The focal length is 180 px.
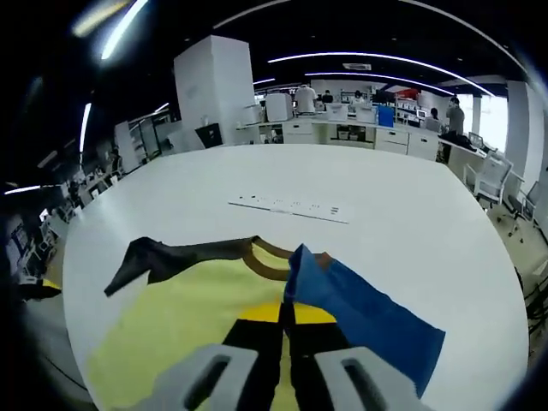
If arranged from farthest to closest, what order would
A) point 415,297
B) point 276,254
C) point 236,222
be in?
point 236,222 > point 276,254 > point 415,297

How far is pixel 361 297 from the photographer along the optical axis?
0.198m

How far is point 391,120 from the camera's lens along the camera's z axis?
164.6 cm

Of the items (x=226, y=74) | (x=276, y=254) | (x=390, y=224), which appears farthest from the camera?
(x=226, y=74)

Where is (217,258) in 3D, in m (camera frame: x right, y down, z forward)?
(-0.109, 0.065, 0.278)

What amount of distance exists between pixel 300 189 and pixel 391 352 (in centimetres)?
40.8

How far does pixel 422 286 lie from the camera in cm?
19.2

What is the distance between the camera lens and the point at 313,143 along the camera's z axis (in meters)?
2.152

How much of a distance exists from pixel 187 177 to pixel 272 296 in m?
0.682

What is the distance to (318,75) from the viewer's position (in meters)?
4.731

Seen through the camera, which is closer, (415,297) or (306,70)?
(415,297)

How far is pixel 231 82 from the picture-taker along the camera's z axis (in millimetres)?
2253

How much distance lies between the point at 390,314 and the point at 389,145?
6.914 ft

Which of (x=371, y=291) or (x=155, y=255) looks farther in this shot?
(x=155, y=255)

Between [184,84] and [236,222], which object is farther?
[184,84]

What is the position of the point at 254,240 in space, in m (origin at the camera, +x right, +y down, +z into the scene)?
(-0.050, 0.038, 0.311)

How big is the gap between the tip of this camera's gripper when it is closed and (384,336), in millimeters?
130

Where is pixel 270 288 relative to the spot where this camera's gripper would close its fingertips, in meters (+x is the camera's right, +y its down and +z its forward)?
(-0.029, 0.037, 0.100)

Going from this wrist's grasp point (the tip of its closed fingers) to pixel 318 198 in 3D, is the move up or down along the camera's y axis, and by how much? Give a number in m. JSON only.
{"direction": "up", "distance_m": 0.104}

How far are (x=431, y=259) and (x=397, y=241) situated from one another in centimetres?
7.4

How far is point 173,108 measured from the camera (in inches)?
97.85

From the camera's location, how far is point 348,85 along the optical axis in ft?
14.960

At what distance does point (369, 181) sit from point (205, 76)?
2.981 meters

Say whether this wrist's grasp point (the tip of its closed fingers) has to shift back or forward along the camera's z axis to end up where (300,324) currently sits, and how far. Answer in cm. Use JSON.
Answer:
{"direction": "back", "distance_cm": 4.7}

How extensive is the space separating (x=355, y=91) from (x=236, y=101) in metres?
4.465

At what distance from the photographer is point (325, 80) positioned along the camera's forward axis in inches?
187.35

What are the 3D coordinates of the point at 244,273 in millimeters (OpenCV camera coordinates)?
(-57, 80, 251)
